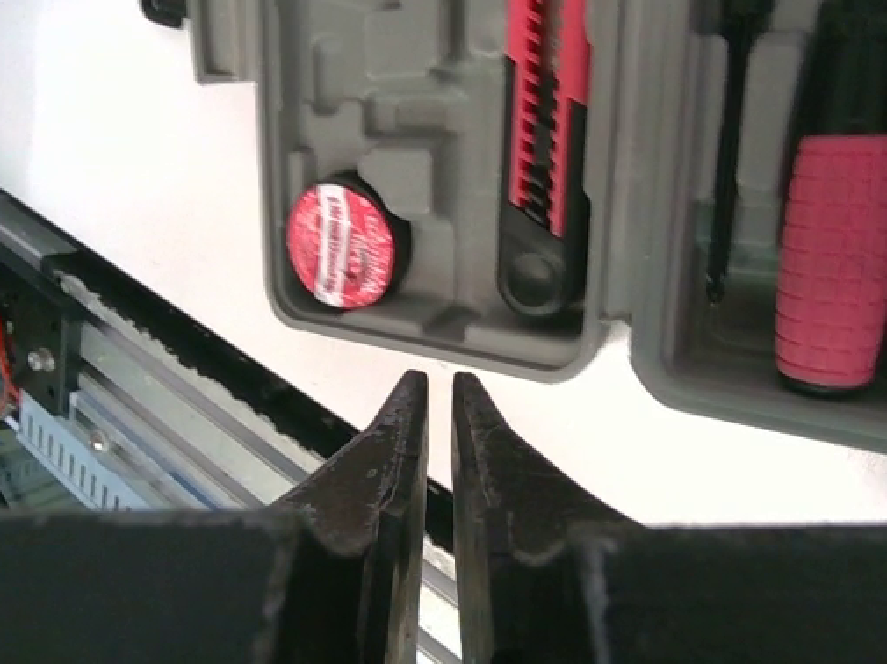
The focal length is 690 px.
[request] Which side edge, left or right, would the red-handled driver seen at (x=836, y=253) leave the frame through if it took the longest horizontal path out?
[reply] Left
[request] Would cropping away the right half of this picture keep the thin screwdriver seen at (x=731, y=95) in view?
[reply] No
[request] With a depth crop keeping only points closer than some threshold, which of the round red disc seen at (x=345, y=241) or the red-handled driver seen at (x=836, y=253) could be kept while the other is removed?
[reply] The red-handled driver
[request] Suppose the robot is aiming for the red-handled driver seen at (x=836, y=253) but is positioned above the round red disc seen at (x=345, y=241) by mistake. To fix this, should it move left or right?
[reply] Right
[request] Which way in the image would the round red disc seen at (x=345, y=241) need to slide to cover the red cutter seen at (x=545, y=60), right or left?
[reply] Right
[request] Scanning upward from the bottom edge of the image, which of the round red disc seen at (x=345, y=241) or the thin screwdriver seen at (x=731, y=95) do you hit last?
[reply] The thin screwdriver
